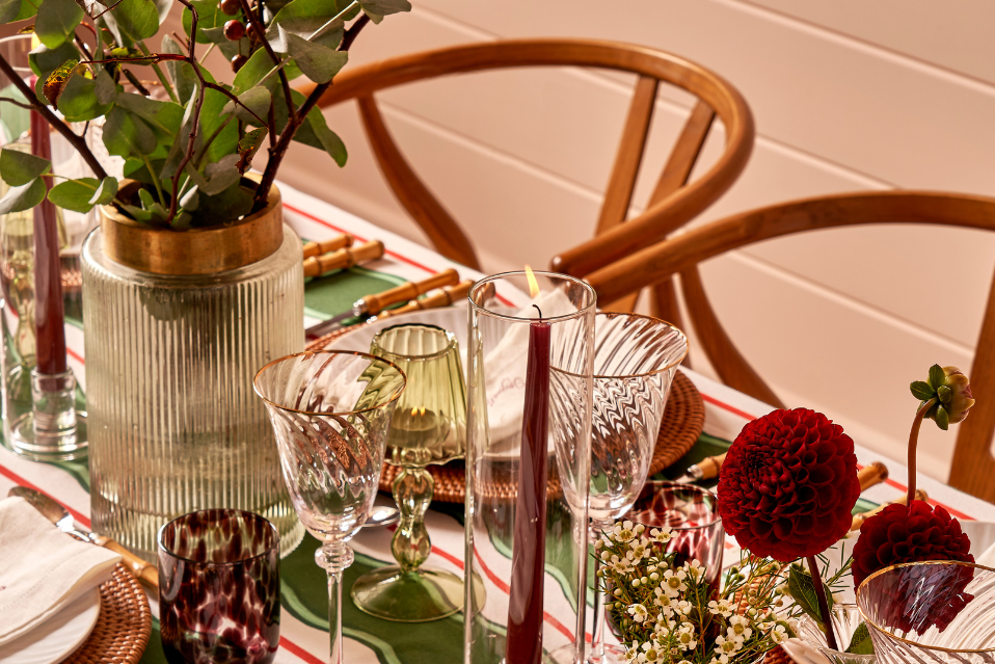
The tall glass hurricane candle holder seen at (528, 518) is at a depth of 126.1 centimetres.
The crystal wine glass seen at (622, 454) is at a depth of 134.4 centimetres.
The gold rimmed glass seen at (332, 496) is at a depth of 128.7 centimetres.
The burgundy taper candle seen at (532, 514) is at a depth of 126.0 centimetres.
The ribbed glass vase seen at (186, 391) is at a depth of 140.9 centimetres.
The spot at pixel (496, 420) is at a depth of 126.4 centimetres.
